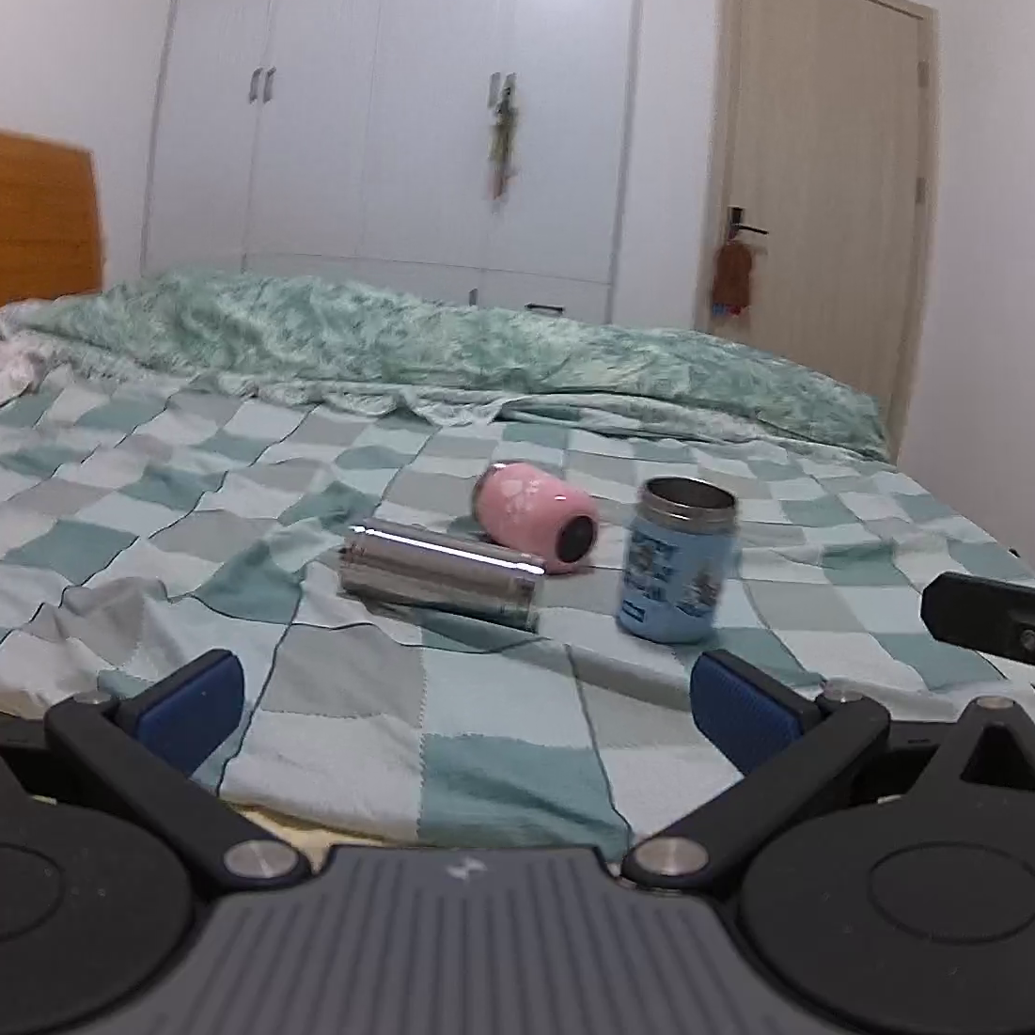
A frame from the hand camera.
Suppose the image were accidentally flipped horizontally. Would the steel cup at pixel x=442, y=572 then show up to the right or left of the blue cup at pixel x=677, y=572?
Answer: Right.
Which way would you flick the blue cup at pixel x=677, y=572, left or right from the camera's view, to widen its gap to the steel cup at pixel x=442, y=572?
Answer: Right.
